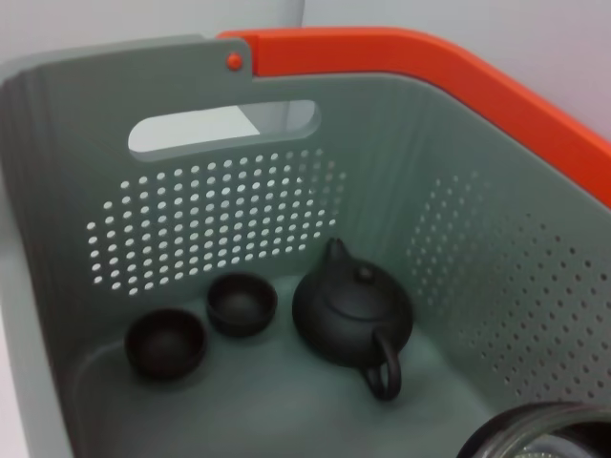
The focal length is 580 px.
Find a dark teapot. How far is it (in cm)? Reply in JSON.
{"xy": [350, 307], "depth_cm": 37.2}
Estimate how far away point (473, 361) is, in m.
0.391
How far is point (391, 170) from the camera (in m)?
0.392
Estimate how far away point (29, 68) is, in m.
0.244
